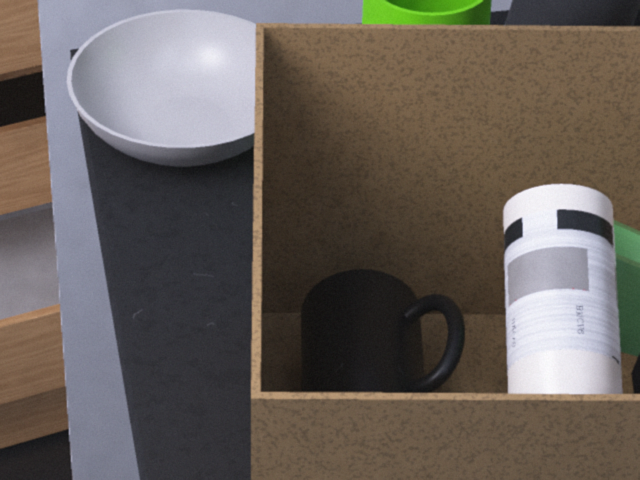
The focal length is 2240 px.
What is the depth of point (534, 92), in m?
1.288
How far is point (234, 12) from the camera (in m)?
1.871
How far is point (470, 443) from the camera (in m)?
1.052
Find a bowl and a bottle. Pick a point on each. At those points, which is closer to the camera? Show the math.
Bowl: at (169, 86), depth: about 157.0 cm
Bottle: at (561, 292), depth: about 115.2 cm
Compare the depths: 115.2 < 157.0
Closer to the camera: bottle
